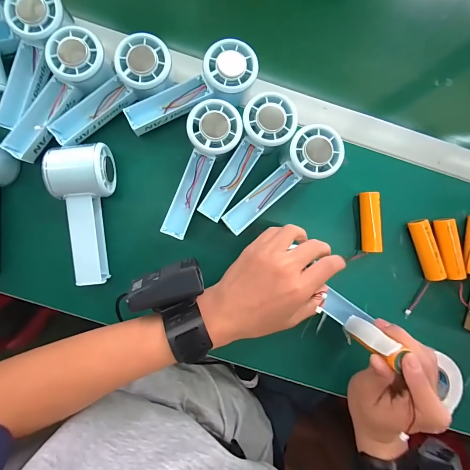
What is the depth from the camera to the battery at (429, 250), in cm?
35.6
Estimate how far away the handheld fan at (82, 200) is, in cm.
32.8
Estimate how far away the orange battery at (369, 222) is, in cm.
35.7
